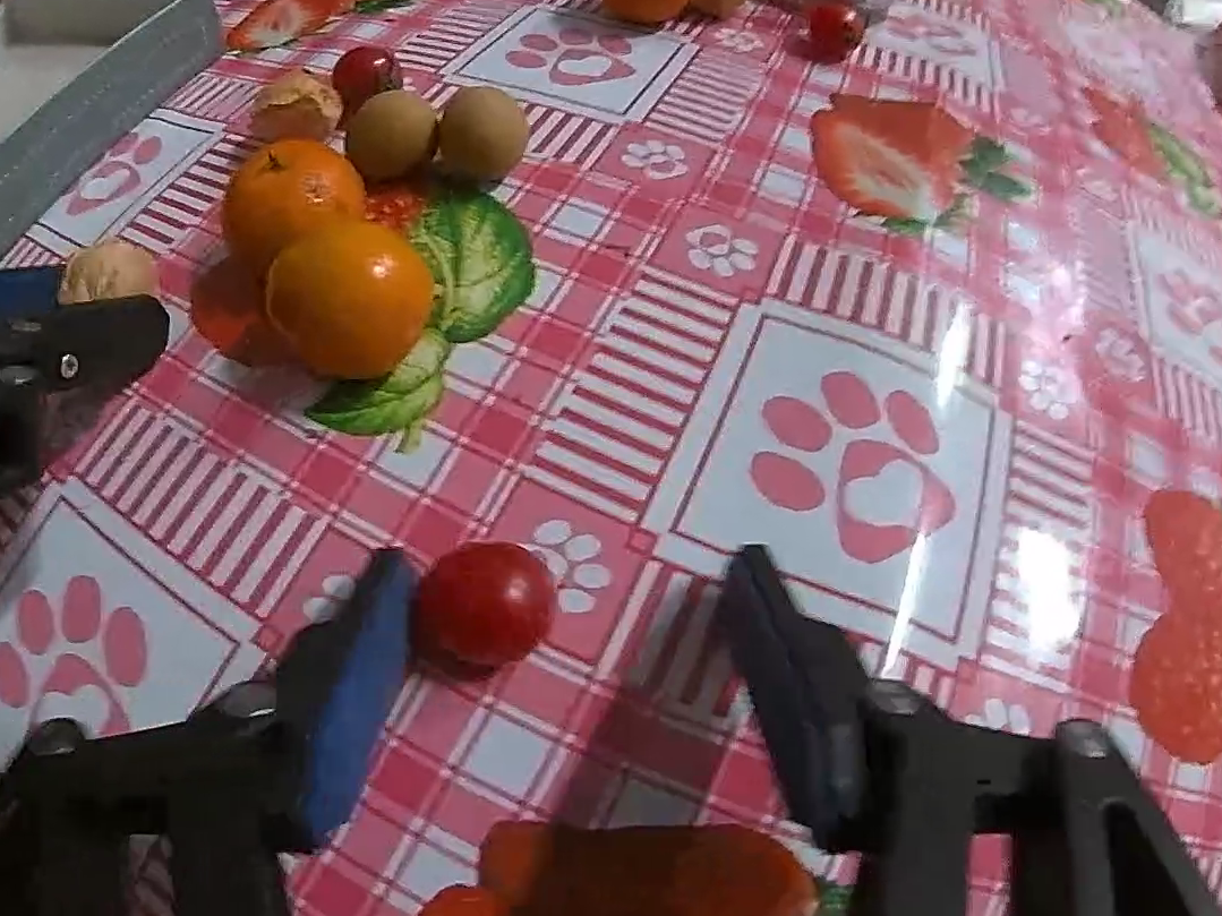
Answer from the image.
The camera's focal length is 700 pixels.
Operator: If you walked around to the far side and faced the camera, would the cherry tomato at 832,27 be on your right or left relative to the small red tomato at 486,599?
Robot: left
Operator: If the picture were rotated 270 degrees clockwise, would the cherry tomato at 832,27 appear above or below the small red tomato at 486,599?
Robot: above
